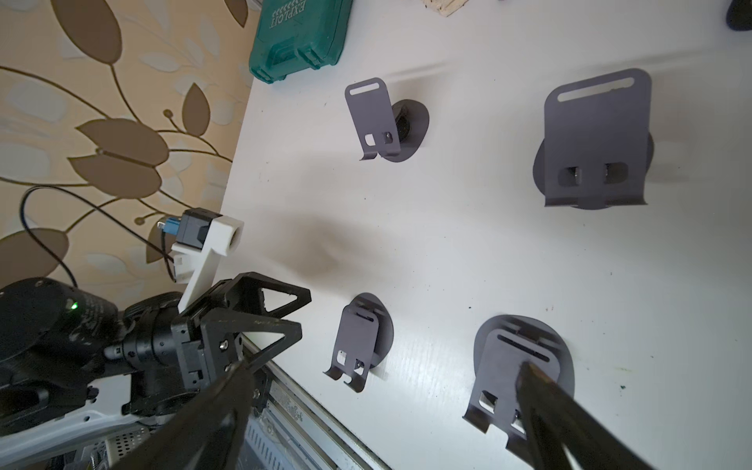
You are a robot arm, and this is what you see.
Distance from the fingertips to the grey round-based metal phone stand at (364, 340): 24.0 centimetres.
